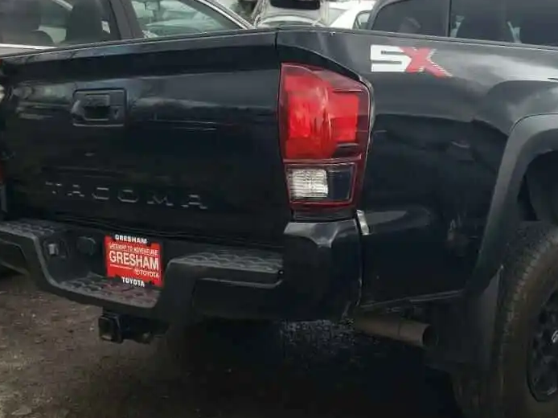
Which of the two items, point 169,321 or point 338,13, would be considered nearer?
point 169,321

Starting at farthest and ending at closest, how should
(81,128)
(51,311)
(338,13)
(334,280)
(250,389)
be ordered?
(338,13) > (51,311) > (250,389) > (81,128) > (334,280)

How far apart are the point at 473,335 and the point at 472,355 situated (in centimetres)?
7

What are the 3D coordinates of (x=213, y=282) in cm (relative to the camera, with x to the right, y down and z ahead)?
(-19, 22, 262)

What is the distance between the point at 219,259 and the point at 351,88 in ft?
2.19

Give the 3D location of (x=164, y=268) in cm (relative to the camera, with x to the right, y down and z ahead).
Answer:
(-37, 19, 288)

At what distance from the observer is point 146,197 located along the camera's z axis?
115 inches

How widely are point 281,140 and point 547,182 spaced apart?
1.38 m

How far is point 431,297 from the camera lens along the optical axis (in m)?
2.66

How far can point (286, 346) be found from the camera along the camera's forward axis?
4128 millimetres

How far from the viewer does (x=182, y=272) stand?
2678mm

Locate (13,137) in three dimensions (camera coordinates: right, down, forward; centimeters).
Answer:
(-100, -28, 340)

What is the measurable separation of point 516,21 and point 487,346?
197 centimetres

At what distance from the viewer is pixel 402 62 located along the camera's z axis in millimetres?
2585

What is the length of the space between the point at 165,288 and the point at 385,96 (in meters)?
0.91

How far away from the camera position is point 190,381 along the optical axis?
379 centimetres

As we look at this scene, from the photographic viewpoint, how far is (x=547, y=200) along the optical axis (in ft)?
11.2

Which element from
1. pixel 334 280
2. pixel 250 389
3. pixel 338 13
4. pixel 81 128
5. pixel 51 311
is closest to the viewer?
pixel 334 280

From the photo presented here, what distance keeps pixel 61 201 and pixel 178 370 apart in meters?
1.05

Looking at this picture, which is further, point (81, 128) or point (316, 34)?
point (81, 128)

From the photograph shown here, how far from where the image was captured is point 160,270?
290 centimetres

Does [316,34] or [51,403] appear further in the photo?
[51,403]

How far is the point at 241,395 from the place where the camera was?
362 cm
